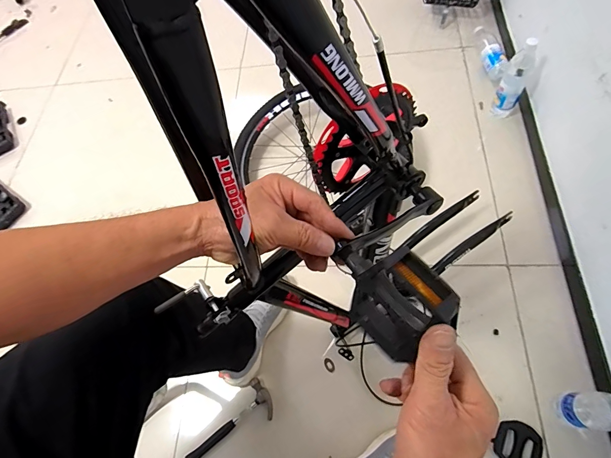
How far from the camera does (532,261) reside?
2.940 feet

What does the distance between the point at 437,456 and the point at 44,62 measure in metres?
1.991

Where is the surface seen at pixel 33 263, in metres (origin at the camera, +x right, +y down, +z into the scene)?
(-0.208, 0.026, 0.274)

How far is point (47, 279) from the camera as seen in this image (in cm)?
27.9

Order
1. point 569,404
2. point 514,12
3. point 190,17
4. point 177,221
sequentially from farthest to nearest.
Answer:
point 514,12 → point 569,404 → point 177,221 → point 190,17

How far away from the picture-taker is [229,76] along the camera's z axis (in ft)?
4.507

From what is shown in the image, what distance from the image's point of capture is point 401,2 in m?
1.414

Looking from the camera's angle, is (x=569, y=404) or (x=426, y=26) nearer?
(x=569, y=404)

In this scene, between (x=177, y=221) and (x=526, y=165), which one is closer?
(x=177, y=221)

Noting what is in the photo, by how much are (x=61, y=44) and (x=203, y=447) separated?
1743 mm

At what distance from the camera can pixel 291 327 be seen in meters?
0.927

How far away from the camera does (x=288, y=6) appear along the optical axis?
0.516ft

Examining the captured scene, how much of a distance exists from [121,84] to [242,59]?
48.7cm

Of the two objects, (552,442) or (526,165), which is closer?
(552,442)

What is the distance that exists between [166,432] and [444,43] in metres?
1.535

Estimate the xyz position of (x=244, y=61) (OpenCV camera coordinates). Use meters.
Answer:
(-0.235, -0.640, 1.372)

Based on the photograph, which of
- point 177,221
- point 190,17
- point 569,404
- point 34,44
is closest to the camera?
point 190,17

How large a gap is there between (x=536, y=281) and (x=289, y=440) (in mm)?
685

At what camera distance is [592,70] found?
79.1 centimetres

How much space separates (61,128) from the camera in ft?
4.509

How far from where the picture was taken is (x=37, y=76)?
1520mm

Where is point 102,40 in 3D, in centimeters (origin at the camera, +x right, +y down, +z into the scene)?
(-86.5, -80.7, 153.5)

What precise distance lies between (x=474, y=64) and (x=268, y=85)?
745mm
